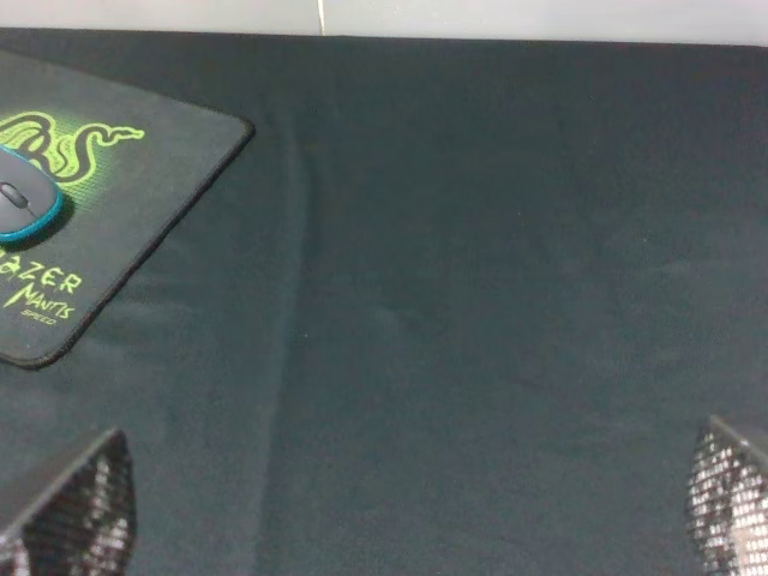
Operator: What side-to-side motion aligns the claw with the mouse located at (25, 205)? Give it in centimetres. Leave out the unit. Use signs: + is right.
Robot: -23.4
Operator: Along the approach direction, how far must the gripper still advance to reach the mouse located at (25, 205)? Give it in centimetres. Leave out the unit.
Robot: 36.2
